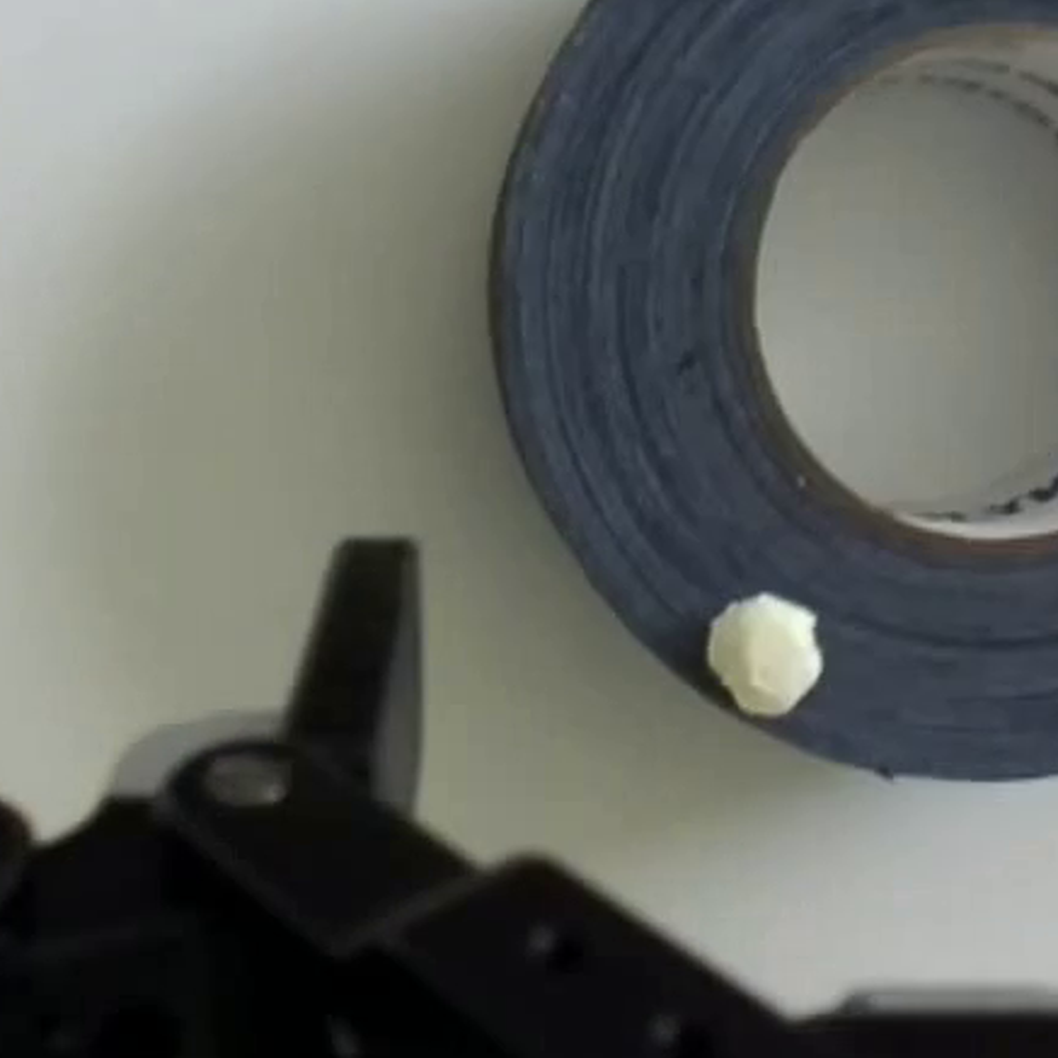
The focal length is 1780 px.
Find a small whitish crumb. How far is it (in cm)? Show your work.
Location: (766, 657)
Edges: (765, 594), (765, 715)
Size in pixels = 715 - 594 = 121 px
True size: about 1.8 cm
Depth = focal length * true size / size in pixels = 1780 * 1.8 / 121 = 26.5 cm
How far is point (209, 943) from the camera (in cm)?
11.1
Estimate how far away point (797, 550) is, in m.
0.273
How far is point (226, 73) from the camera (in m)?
0.309
